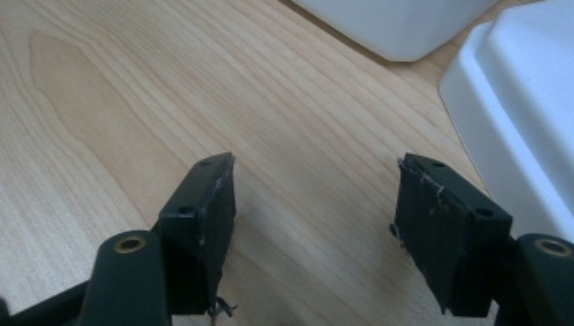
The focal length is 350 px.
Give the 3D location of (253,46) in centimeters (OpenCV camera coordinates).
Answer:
(-1.4, -4.9, 14.7)

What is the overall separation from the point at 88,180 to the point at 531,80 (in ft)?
0.455

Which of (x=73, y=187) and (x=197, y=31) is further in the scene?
(x=197, y=31)

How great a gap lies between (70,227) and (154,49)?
79 millimetres

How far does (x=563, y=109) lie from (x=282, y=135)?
3.20 inches

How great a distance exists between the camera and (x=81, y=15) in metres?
0.157

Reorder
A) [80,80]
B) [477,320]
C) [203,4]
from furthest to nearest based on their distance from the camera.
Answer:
[203,4] → [80,80] → [477,320]

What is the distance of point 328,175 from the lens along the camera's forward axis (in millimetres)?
116

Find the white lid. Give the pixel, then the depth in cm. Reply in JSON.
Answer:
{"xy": [563, 111], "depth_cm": 9.6}

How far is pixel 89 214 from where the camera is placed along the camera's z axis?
10.7 centimetres

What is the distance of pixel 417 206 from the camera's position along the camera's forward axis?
84 mm

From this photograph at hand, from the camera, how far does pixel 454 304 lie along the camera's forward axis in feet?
0.235

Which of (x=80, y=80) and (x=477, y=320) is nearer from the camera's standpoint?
(x=477, y=320)

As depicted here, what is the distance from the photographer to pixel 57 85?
13.5 centimetres

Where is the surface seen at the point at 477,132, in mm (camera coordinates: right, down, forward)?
(62, -10, 116)

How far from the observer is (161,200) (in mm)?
110

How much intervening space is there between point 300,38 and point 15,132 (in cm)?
11.4

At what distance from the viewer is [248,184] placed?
0.114m
